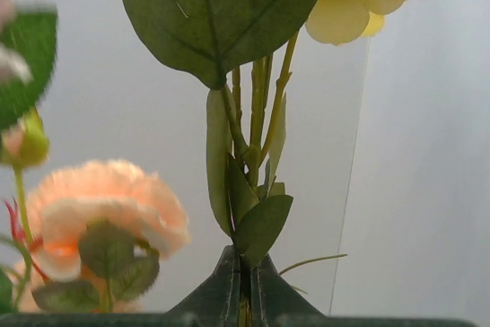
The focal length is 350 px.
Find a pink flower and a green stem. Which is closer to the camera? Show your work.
Pink flower: pixel (116, 191), depth ≈ 15.3 cm
Green stem: pixel (336, 256), depth ≈ 57.8 cm
Comparison: 15.3 < 57.8
Closer: pink flower
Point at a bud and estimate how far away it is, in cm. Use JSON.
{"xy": [23, 142], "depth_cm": 14.1}
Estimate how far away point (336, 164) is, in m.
0.541
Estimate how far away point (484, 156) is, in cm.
32.7
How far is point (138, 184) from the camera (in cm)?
16.1
